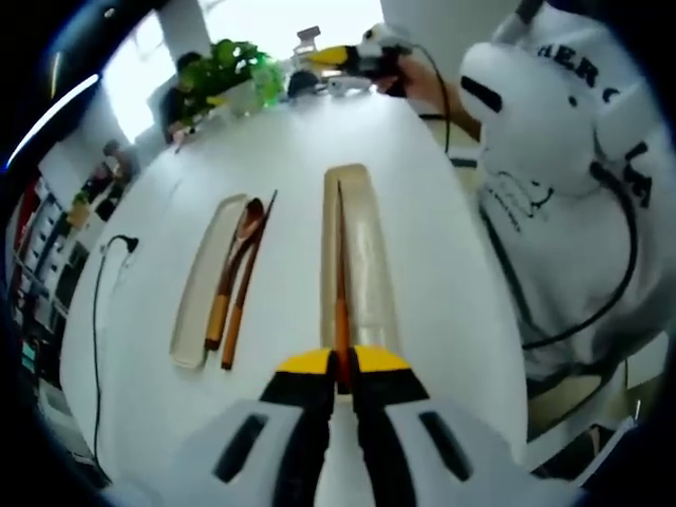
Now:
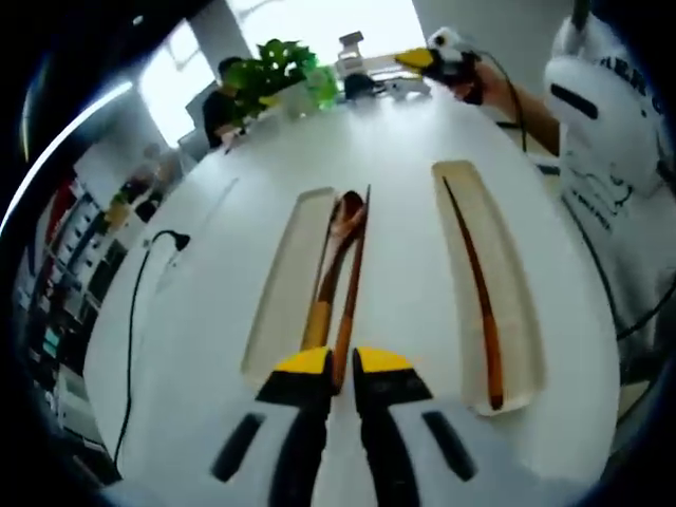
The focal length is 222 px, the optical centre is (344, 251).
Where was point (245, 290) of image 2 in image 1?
[174, 288]
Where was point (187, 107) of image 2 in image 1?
[147, 100]
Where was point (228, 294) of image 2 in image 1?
[163, 291]
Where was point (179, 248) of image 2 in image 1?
[130, 251]
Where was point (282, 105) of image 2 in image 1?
[229, 104]
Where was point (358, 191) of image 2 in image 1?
[262, 198]
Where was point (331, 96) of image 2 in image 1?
[274, 95]
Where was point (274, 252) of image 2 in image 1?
[195, 255]
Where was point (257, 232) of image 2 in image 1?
[186, 237]
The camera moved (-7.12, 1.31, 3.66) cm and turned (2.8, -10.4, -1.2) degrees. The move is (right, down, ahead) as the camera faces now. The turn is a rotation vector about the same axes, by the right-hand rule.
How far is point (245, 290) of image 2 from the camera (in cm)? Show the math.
Same point in image 1: (174, 288)
Lens distortion: too large to triangulate
Depth ≈ 21.9 cm
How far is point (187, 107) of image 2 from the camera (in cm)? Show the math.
Same point in image 1: (147, 100)
Lens distortion: too large to triangulate
Depth ≈ 192.8 cm
